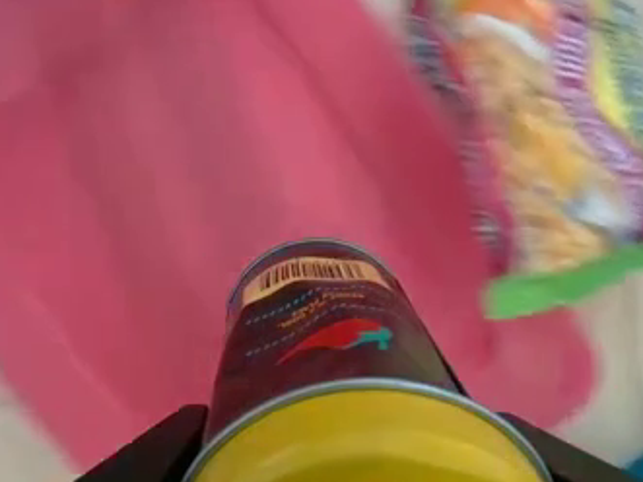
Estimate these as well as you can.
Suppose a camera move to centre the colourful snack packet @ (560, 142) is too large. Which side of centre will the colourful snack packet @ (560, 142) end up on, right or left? left
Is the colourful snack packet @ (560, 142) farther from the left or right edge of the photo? left
